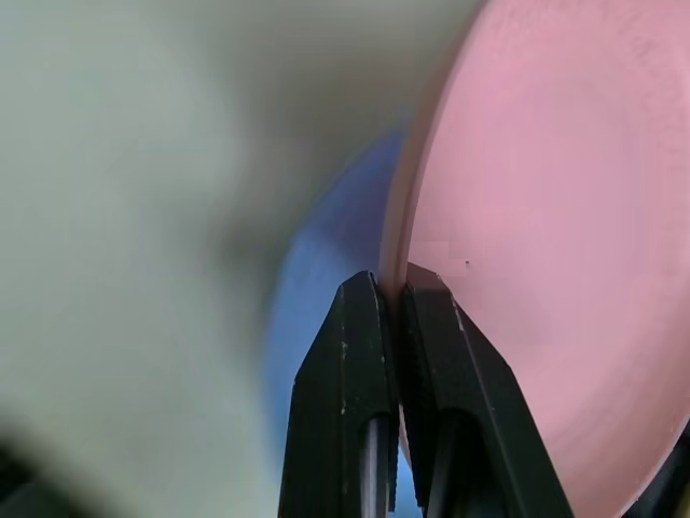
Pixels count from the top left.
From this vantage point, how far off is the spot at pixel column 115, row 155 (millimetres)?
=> It's 138 millimeters away.
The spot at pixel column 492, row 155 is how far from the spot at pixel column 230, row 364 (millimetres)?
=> approx 111 millimeters
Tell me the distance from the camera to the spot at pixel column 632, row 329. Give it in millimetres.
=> The camera is 178 millimeters from the spot at pixel column 632, row 329.
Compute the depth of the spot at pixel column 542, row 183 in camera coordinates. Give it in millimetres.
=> Its depth is about 133 millimeters.
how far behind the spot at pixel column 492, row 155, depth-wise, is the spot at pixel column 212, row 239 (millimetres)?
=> That's about 33 millimeters.
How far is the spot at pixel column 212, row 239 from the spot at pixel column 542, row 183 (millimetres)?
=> Best guess: 112 millimeters.
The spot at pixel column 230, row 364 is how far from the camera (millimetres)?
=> The depth is 154 millimeters.
